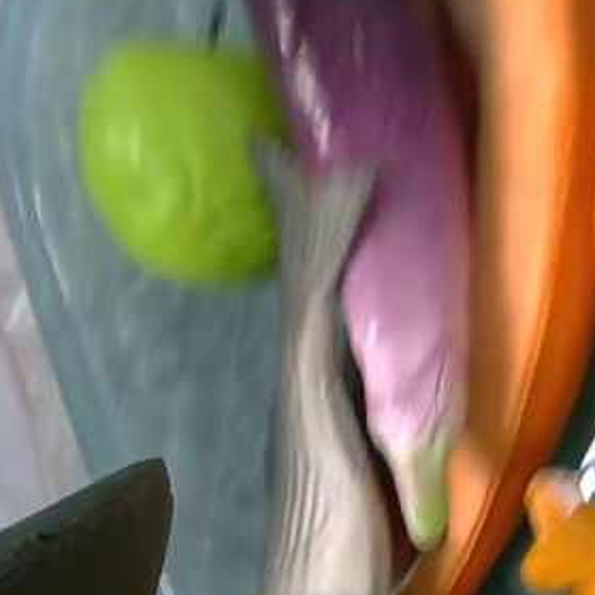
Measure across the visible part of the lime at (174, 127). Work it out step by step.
Physical size ≈ 7.0 cm
Edge pixels: (142, 40), (233, 282)
Apparent size = √((233 − 142)² + (282 − 40)²) = 259 px
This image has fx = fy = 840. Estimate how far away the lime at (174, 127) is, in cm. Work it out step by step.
Distance from the camera = focal length × physical size / apparent size = 840 × 7.0 / 259 = 22.7 cm
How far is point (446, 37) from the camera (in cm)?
20.8
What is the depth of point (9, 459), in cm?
46.4
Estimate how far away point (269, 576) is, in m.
0.25
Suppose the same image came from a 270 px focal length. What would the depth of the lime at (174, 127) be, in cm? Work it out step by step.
Distance from the camera = focal length × physical size / apparent size = 270 × 7.0 / 259 = 7.3 cm
